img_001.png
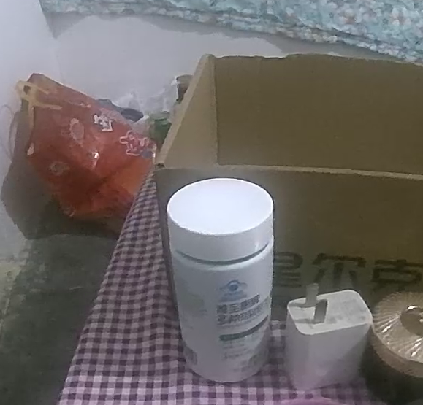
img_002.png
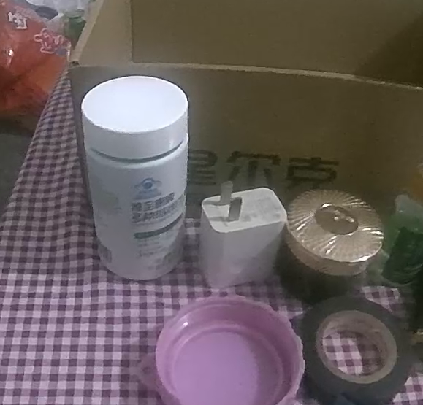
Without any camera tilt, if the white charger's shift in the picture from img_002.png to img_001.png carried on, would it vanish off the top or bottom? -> bottom
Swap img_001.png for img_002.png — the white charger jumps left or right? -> left
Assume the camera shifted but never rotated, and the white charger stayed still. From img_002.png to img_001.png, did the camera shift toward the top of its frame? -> yes
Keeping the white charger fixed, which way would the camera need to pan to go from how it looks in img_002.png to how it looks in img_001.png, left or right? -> left
